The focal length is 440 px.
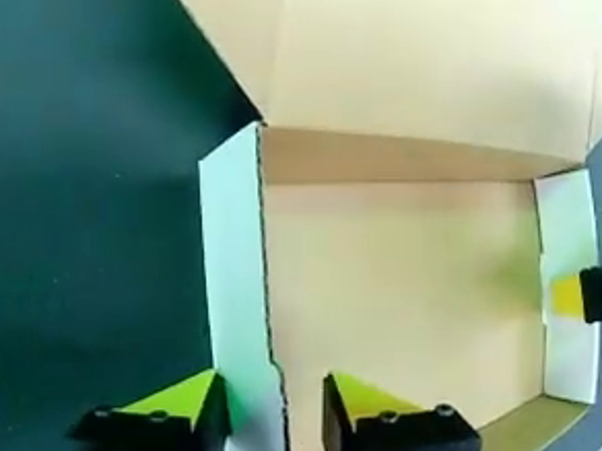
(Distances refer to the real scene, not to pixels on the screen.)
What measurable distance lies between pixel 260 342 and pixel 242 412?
0.084ft

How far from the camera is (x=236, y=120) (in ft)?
0.531

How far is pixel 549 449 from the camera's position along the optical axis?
0.238 m

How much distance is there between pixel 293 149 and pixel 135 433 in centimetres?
9.5

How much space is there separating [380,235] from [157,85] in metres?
0.109

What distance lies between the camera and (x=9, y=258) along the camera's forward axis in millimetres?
124

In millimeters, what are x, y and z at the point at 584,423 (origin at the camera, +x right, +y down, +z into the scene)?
(222, 154, 260)

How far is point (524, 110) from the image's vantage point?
16.2 centimetres

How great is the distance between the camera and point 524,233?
226 millimetres

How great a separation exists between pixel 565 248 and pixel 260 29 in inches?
8.16

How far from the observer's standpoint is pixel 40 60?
0.131 metres

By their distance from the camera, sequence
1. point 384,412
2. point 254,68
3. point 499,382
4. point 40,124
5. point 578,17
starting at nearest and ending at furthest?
point 384,412
point 254,68
point 40,124
point 578,17
point 499,382

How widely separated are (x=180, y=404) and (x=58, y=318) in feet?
0.221

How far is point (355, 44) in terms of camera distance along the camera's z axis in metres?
0.119

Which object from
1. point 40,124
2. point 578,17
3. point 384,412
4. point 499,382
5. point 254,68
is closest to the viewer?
point 384,412

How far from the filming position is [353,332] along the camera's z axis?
175 mm

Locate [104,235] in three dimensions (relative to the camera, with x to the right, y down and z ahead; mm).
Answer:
(-68, 4, 139)

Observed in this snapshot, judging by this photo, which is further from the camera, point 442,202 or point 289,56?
point 442,202

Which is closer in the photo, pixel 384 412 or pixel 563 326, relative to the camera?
pixel 384 412

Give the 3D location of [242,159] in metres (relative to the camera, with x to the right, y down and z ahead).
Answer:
(-0.017, -0.019, 0.122)

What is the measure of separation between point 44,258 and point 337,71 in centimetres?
11.3

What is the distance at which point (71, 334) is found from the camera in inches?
5.17

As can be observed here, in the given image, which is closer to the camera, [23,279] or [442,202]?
[23,279]
